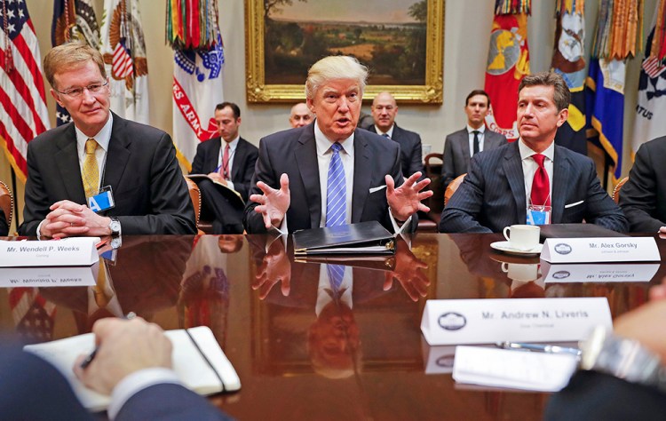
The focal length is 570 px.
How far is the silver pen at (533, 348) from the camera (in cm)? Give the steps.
Opposite edges: (497, 343), (580, 351)
Physical size across the line of sight ≈ 14.5 cm
Apparent size = √((580 − 497)² + (351 − 343)²) = 83 px
Depth = focal length × physical size / apparent size = 570 × 14.5 / 83 = 99.6 cm
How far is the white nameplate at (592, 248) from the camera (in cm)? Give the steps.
Opposite edges: (541, 251), (658, 248)
Physical size across the line of sight ≈ 34.6 cm
Apparent size = √((658 − 541)² + (251 − 248)²) = 117 px
Depth = focal length × physical size / apparent size = 570 × 34.6 / 117 = 168.6 cm
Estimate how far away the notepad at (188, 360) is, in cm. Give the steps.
Opposite edges: (23, 348), (240, 388)
Physical size across the line of sight ≈ 34.9 cm
Apparent size = √((240 − 23)² + (388 − 348)²) = 221 px
Depth = focal length × physical size / apparent size = 570 × 34.9 / 221 = 90.0 cm
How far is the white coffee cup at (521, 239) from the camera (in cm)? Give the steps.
Opposite edges: (503, 234), (540, 234)
Physical size across the line of sight ≈ 11.8 cm
Apparent size = 540 − 503 = 37 px
Depth = focal length × physical size / apparent size = 570 × 11.8 / 37 = 181.8 cm
